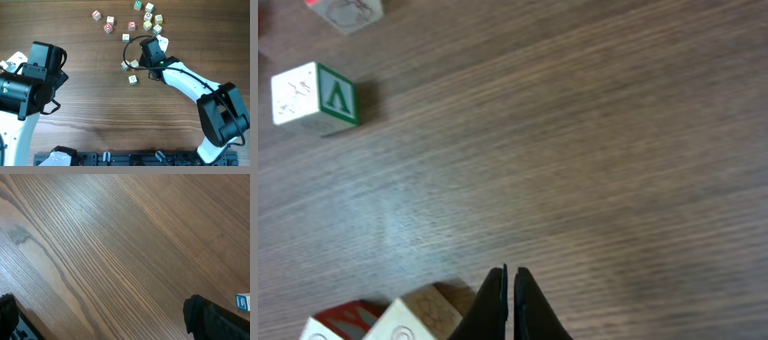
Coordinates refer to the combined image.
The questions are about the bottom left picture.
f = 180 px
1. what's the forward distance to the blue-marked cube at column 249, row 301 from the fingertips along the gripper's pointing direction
Around 19.8 cm to go.
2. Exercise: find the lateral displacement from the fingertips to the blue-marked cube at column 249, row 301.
Maybe 29.6 cm right.
